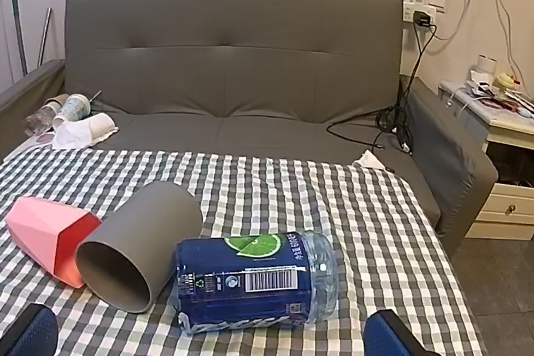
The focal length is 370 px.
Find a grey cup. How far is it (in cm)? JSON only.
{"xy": [135, 252], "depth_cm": 25.0}
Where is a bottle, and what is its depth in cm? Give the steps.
Pixel: (252, 282)
Edge pixels: (176, 287), (337, 276)
Apparent span = sqrt((337 - 176)**2 + (287 - 276)**2) = 161 px
Real span ~ 11.0 cm
Distance = focal length * real span / apparent span = 370 * 11.0 / 161 = 25.3 cm
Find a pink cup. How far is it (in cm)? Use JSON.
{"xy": [52, 235], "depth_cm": 27.8}
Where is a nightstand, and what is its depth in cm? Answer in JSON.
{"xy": [518, 154], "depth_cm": 101.2}
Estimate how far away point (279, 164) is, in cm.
47.9
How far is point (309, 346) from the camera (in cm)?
25.7
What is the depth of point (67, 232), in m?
0.28
